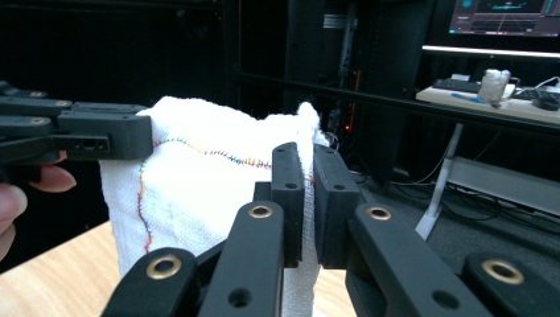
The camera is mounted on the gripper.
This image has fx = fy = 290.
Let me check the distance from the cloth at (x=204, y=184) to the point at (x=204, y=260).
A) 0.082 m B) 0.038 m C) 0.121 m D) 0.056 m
A) 0.082 m

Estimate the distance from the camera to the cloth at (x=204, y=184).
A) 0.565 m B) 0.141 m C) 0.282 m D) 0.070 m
B) 0.141 m

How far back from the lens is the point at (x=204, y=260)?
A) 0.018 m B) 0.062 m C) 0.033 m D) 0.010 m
B) 0.062 m

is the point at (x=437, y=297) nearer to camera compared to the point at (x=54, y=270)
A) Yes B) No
A) Yes

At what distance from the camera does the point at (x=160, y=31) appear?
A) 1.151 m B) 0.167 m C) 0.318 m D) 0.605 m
A) 1.151 m

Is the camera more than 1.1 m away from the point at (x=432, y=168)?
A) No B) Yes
B) Yes

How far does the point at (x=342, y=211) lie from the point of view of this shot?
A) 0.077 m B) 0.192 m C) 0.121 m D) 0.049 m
A) 0.077 m

